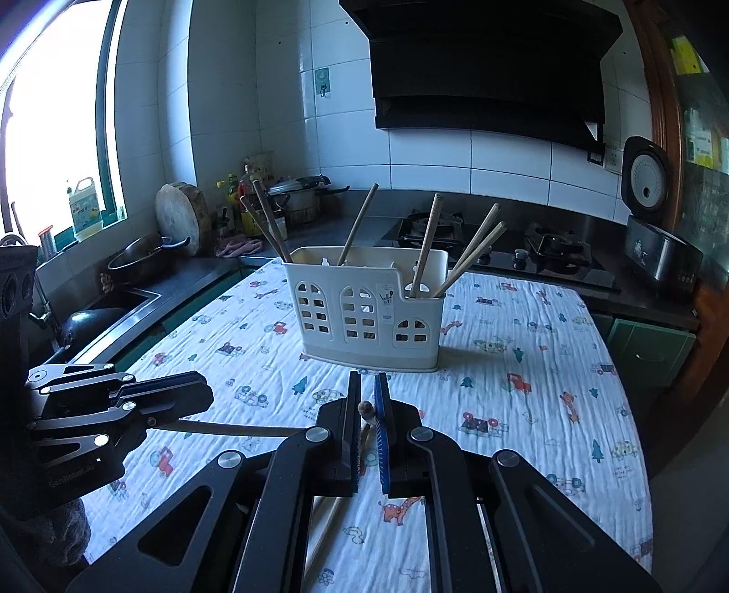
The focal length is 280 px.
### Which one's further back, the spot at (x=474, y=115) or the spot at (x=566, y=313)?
the spot at (x=474, y=115)

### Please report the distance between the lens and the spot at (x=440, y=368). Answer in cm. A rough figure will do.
about 36 cm

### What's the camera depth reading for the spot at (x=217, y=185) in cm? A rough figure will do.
about 99 cm

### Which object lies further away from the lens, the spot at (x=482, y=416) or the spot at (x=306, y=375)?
the spot at (x=306, y=375)

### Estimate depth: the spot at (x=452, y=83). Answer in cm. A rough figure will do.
about 71 cm

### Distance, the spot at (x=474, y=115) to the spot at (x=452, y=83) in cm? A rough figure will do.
about 14 cm

